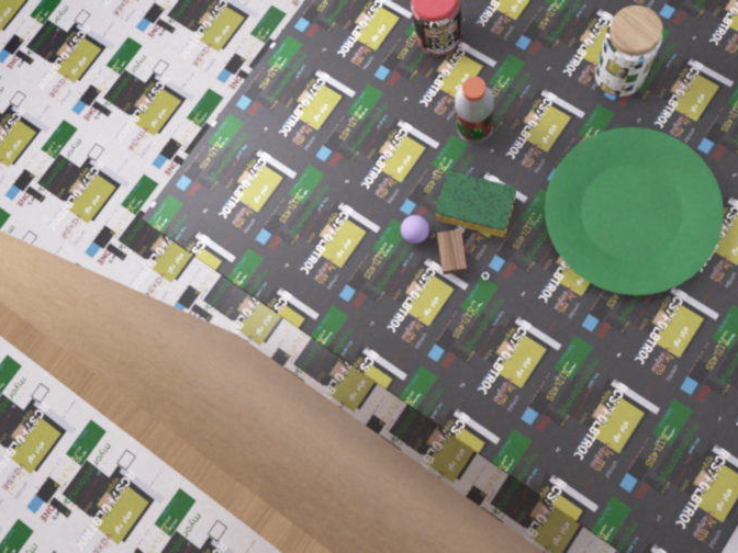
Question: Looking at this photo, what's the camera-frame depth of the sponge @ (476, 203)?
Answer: Approx. 42.4 inches

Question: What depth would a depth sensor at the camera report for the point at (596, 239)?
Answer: Approx. 42.5 inches

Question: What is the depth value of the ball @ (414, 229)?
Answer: Approx. 42.7 inches

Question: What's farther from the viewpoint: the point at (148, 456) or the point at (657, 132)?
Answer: The point at (148, 456)

